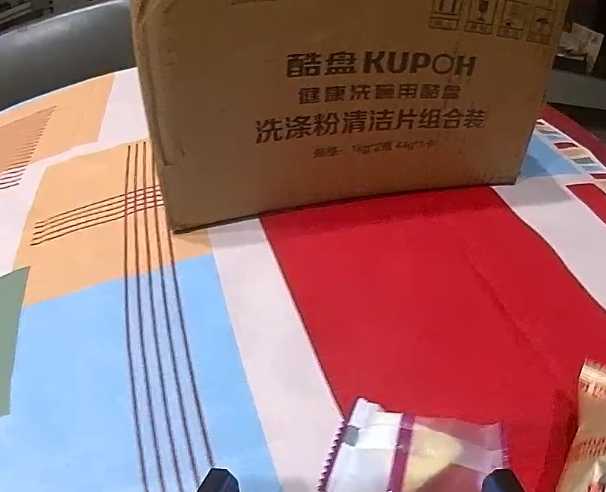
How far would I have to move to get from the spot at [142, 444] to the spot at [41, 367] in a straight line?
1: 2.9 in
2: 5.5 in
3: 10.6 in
1: 2.9 in
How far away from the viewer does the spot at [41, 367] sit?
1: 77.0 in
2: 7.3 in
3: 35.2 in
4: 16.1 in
2: 7.3 in
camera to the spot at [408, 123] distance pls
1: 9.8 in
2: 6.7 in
1: 9.8 in
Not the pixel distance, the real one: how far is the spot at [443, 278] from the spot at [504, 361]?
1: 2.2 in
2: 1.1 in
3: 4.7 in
1: 2.2 in
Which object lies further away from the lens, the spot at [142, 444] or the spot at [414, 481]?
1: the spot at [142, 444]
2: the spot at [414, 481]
1: the spot at [142, 444]
